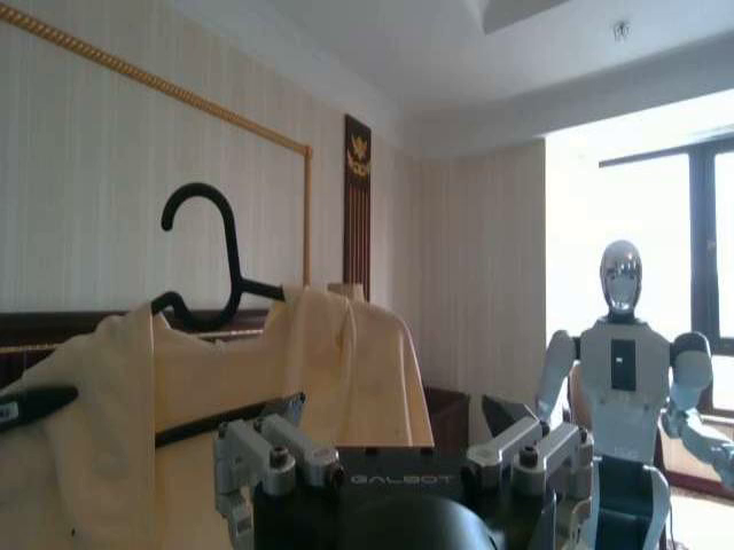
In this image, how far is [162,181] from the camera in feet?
5.62

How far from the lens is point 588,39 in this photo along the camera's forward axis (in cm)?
240.7

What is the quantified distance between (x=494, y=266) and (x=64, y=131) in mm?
3028

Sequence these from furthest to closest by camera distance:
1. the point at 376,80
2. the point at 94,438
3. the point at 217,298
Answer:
1. the point at 376,80
2. the point at 217,298
3. the point at 94,438

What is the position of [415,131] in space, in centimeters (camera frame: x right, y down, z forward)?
(43.1, -108.8, 356.9)

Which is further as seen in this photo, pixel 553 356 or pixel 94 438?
pixel 553 356

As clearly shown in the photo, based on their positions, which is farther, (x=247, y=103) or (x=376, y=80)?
(x=376, y=80)

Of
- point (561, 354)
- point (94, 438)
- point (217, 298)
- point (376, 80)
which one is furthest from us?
point (376, 80)

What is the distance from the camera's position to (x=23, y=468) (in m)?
0.28

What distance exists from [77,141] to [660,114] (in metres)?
3.55

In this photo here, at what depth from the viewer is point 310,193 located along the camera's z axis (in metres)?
2.48

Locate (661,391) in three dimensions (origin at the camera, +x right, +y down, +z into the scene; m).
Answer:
(1.040, 0.292, 1.325)

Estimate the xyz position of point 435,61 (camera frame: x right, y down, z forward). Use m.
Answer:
(0.461, -1.186, 2.654)

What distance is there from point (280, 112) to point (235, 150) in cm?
39.8

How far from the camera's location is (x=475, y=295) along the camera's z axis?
345.2 cm

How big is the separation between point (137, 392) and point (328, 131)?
251.3 centimetres

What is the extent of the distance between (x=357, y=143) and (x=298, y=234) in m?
0.83

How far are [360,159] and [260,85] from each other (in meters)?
0.95

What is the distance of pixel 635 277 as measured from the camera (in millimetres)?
1368

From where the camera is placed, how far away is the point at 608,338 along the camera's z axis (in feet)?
4.71

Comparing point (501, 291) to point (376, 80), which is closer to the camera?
point (376, 80)

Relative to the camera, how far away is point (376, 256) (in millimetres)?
3112

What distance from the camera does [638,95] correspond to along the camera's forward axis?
8.792 ft
